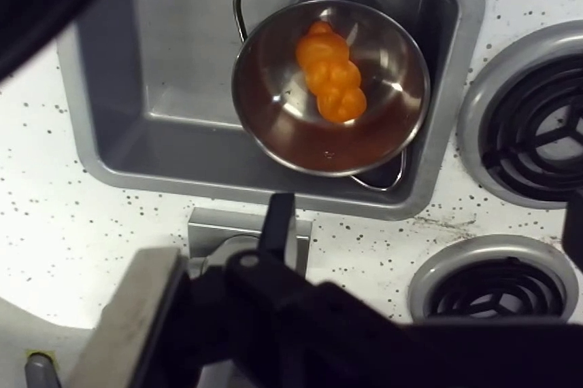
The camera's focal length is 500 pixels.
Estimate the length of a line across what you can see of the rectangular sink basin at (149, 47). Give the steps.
Physical span ≈ 25.5 cm
Edges: (58, 47), (461, 95)
Apparent span = √((461 − 58)² + (95 − 47)²) = 406 px
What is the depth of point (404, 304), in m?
0.427
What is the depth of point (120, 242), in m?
0.401
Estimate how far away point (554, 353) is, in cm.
8.7
